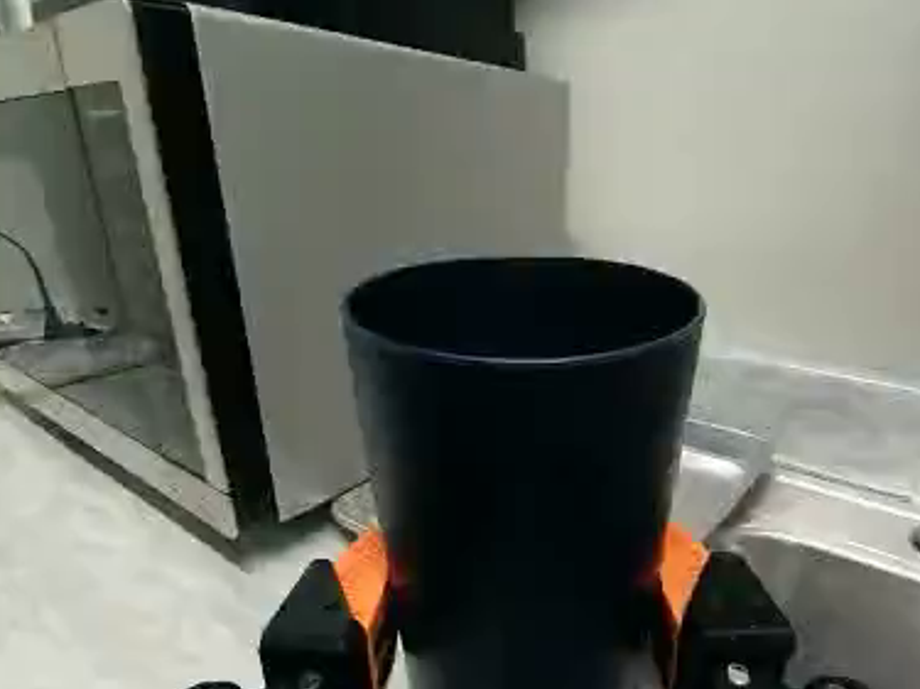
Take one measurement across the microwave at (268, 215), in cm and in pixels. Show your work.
Physical size ≈ 28.8 cm
Endpoints: (200, 5), (355, 481)
Apparent size = √((355 - 200)² + (481 - 5)²) = 501 px
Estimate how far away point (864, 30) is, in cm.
44.2
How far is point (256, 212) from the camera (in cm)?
32.3
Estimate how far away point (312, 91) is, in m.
0.331
